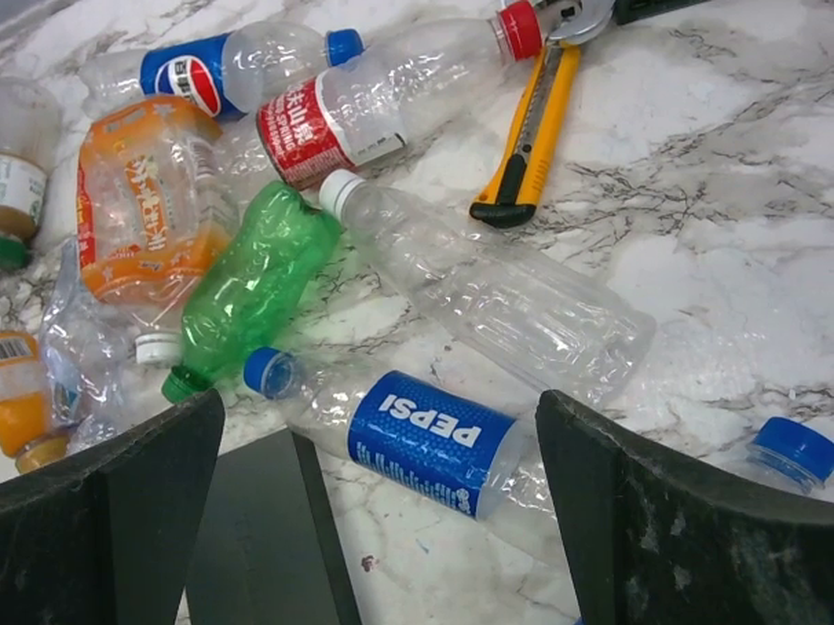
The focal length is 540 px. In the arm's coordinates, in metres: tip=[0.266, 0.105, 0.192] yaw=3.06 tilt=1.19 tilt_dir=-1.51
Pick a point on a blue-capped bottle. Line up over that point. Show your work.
Blue-capped bottle: pixel (230, 72)
Spot straight below the gripper: (477, 442)
Gap right in the picture ≈ -0.165 m
Gap up in the picture ≈ 0.272 m
Picture right, in the arm's axes = (cos(yaw), sin(yaw)) = (cos(3.06), sin(3.06)) = (-0.997, 0.082)
Picture up, in the arm's axes = (-sin(yaw), cos(yaw)) = (-0.082, -0.997)
Move = gap right × picture right + gap up × picture up = -0.165 × (-0.997, 0.082) + 0.272 × (-0.082, -0.997) = (0.142, -0.285) m
New position = tip + move = (0.266, 0.105) + (0.142, -0.285) = (0.408, -0.180) m
Length of the move = √(0.142² + (-0.285)²) = 0.318 m
Lined up before the move (within 0.02 m)? 0.318 ≥ 0.02, so no
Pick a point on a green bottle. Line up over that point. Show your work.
Green bottle: pixel (245, 299)
Spot straight below the gripper: (477, 442)
Gap right in the picture ≈ -0.140 m
Gap up in the picture ≈ 0.094 m
Picture right, in the arm's axes = (cos(yaw), sin(yaw)) = (cos(3.06), sin(3.06)) = (-0.997, 0.082)
Picture up, in the arm's axes = (-sin(yaw), cos(yaw)) = (-0.082, -0.997)
Move = gap right × picture right + gap up × picture up = -0.140 × (-0.997, 0.082) + 0.094 × (-0.082, -0.997) = (0.132, -0.105) m
New position = tip + move = (0.266, 0.105) + (0.132, -0.105) = (0.398, 0.000) m
Length of the move = √(0.132² + (-0.105)²) = 0.169 m
Lined up before the move (within 0.02 m)? 0.169 ≥ 0.02, so no
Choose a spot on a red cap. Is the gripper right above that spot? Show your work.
Red cap: pixel (520, 24)
Spot straight below the gripper: (477, 442)
Gap right in the picture ≈ 0.040 m
Gap up in the picture ≈ 0.243 m
Picture right, in the arm's axes = (cos(yaw), sin(yaw)) = (cos(3.06), sin(3.06)) = (-0.997, 0.082)
Picture up, in the arm's axes = (-sin(yaw), cos(yaw)) = (-0.082, -0.997)
Move = gap right × picture right + gap up × picture up = 0.040 × (-0.997, 0.082) + 0.243 × (-0.082, -0.997) = (-0.060, -0.239) m
New position = tip + move = (0.266, 0.105) + (-0.060, -0.239) = (0.206, -0.134) m
Length of the move = √((-0.060)² + (-0.239)²) = 0.246 m
Lined up (within 0.02 m)? 0.246 ≥ 0.02, so no
